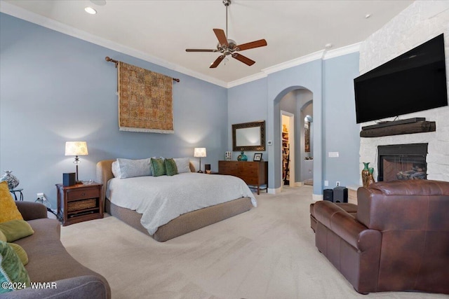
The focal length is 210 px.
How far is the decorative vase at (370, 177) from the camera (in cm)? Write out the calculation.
Endpoints: (368, 167), (370, 184)
Real size: about 29.8 cm
Apparent size = sqrt((370 - 368)^2 + (184 - 167)^2) = 17 px
Depth = focal length * real size / apparent size = 210 * 29.8 / 17 = 368.1 cm
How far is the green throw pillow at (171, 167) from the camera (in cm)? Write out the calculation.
Endpoints: (170, 158), (170, 175)
Real size: about 36.0 cm
Apparent size = 175 - 158 = 17 px
Depth = focal length * real size / apparent size = 210 * 36.0 / 17 = 444.7 cm
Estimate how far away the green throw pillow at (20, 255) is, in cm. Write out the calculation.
Endpoints: (9, 242), (25, 265)
Real size: about 15.8 cm
Apparent size = sqrt((25 - 9)^2 + (265 - 242)^2) = 28 px
Depth = focal length * real size / apparent size = 210 * 15.8 / 28 = 118.5 cm
